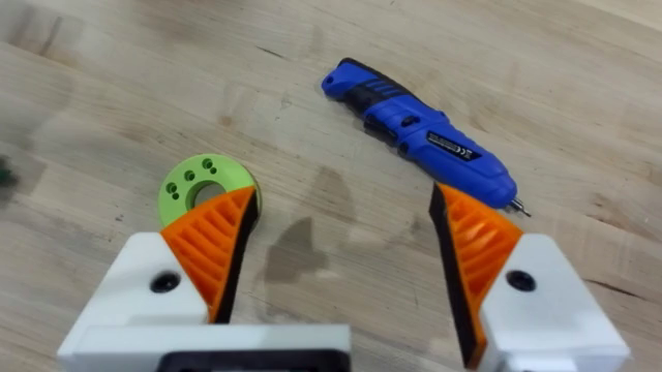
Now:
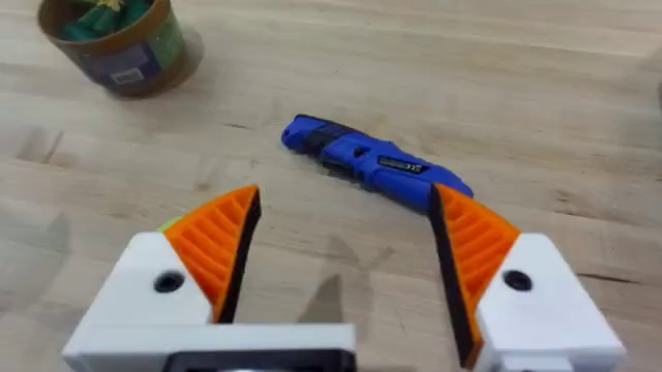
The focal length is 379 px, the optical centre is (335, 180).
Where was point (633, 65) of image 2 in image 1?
out of view
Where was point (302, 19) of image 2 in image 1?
out of view
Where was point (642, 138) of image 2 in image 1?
out of view
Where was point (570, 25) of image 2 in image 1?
out of view
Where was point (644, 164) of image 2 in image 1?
out of view
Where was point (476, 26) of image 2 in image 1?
out of view
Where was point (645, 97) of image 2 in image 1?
out of view
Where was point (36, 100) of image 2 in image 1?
out of view
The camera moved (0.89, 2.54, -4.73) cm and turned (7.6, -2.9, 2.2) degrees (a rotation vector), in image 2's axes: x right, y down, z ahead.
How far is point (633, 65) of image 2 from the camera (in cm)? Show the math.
Match in image 1: out of view, so can't triangulate
Estimated depth ≈ 35.6 cm
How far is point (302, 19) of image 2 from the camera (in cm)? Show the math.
Match in image 1: out of view, so can't triangulate
Estimated depth ≈ 41.5 cm
